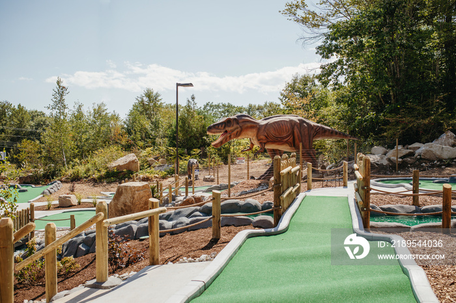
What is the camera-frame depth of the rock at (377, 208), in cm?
731.2
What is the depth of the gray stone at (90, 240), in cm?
682.8
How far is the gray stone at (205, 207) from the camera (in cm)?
758.6
